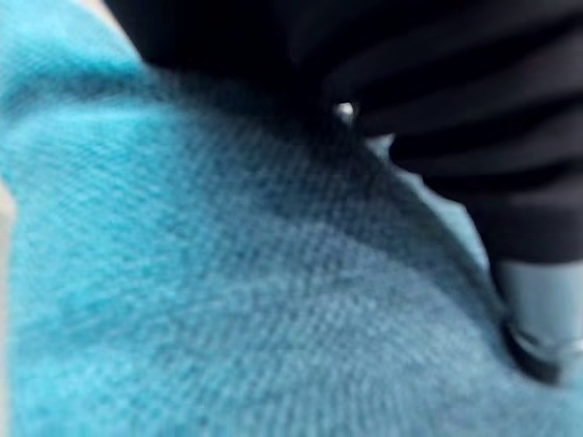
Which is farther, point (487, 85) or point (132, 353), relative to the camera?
point (132, 353)

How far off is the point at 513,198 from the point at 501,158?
0.68 inches

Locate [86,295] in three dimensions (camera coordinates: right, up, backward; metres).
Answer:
(-0.065, -0.021, -0.084)

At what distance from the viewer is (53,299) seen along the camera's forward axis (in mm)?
79

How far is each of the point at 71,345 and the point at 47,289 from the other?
2.1 centimetres

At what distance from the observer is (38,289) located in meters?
0.082

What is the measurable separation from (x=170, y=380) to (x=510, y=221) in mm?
114

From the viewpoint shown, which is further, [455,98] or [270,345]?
[270,345]

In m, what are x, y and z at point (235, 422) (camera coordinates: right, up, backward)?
(-0.019, -0.060, -0.083)

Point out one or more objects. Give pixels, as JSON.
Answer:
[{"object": "blue weave", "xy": [228, 300]}]

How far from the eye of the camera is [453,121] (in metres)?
0.062

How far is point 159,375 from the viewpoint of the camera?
3.19 inches

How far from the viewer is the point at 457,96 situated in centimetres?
6.1

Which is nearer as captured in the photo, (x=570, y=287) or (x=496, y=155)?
(x=496, y=155)

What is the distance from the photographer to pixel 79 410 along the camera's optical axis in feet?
0.224

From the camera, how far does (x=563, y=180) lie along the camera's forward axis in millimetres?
80

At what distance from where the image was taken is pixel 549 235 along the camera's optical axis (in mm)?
89

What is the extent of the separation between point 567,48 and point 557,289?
88 millimetres
